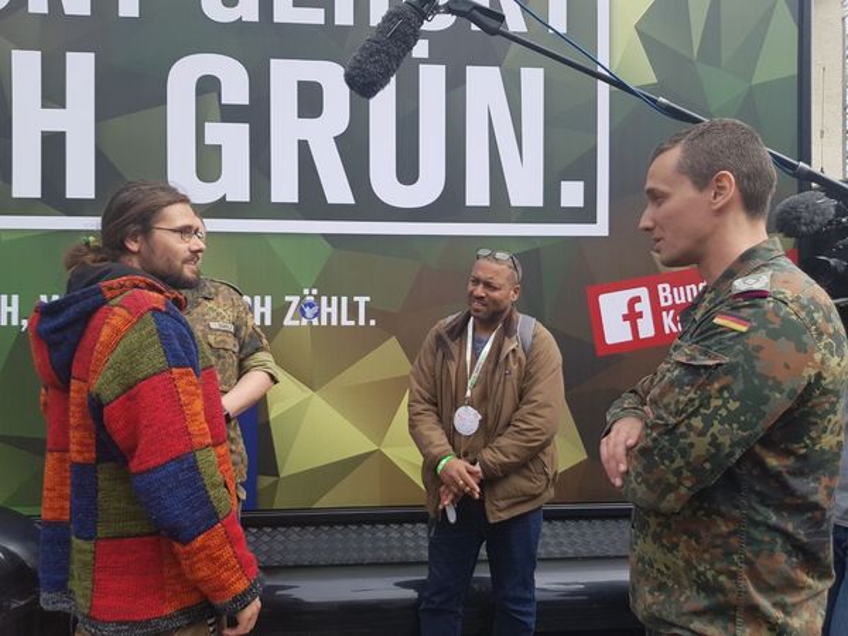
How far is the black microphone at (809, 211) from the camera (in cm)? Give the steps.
Edge pixels: (774, 225), (837, 203)
Real span across the line of sight: about 19.9 cm
Span in the image = sqrt((837 - 774)^2 + (225 - 203)^2) = 67 px
Focal length: about 780 px
Distance = focal length * real span / span in the image = 780 * 19.9 / 67 = 231.7 cm
